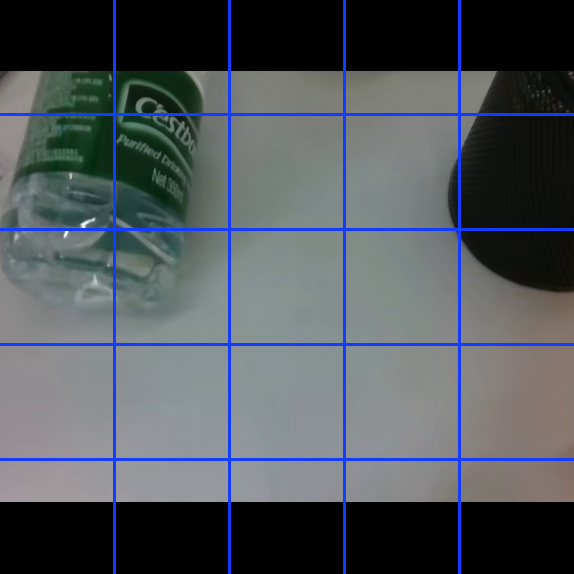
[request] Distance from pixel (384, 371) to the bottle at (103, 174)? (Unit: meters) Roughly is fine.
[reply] about 0.12 metres
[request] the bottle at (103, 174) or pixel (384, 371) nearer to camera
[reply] the bottle at (103, 174)
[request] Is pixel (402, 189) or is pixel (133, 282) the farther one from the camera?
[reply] pixel (402, 189)
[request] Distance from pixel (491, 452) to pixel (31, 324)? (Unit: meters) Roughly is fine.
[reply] about 0.18 metres
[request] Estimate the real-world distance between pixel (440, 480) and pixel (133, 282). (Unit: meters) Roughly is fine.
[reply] about 0.13 metres
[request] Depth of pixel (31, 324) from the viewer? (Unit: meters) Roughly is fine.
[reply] about 0.24 metres
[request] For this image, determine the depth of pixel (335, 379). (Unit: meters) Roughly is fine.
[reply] about 0.24 metres
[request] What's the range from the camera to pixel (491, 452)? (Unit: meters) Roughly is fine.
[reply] about 0.23 metres
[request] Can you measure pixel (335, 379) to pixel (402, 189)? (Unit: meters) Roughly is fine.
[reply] about 0.09 metres
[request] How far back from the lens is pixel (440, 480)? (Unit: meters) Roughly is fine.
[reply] about 0.22 metres
